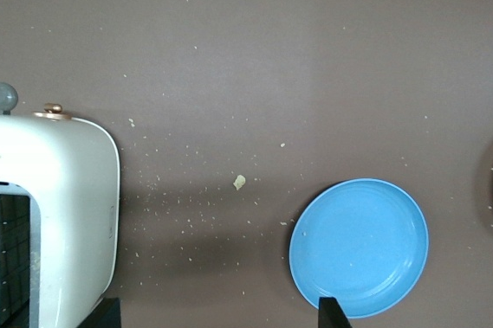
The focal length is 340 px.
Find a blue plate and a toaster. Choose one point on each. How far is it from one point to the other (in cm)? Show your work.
Blue plate: pixel (359, 247), depth ≈ 47.4 cm
Toaster: pixel (42, 170), depth ≈ 26.5 cm
Gap in the image plane ≈ 34.1 cm
Depth gap = 47.4 - 26.5 = 20.9 cm
Total distance = √(gap in the image plane² + depth gap²) = √(34.1² + 20.9²) = 40.0 cm
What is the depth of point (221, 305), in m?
0.469
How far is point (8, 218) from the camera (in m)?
0.284
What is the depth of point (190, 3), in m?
0.409
